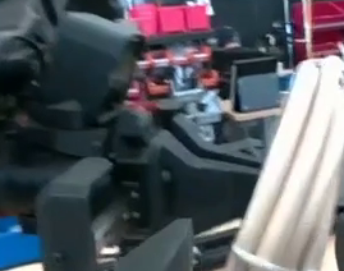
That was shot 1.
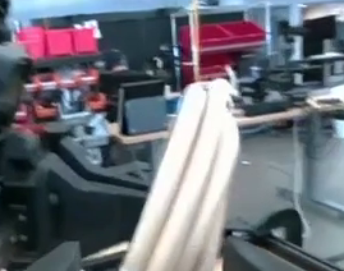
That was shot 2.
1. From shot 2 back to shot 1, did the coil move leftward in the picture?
no
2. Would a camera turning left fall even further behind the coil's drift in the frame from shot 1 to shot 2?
no
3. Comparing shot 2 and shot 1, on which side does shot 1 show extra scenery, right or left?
left
